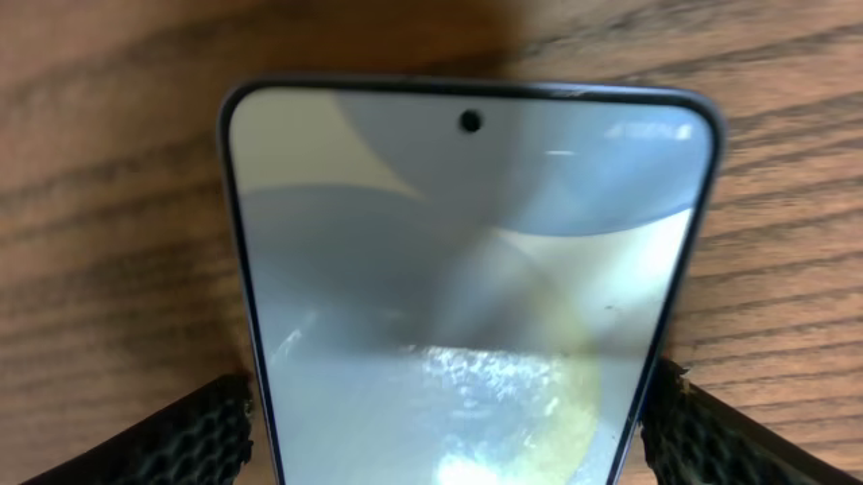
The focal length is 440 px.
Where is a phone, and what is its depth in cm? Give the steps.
Position in the image: (465, 213)
Opposite edges: (243, 280), (680, 280)
Size in the image = 680 − 243 = 437 px
True size ≈ 8.0 cm
Distance from the camera = focal length × true size / size in the image = 440 × 8.0 / 437 = 8.1 cm
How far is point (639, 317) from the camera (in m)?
0.082
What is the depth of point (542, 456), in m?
0.097
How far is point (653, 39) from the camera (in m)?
0.068
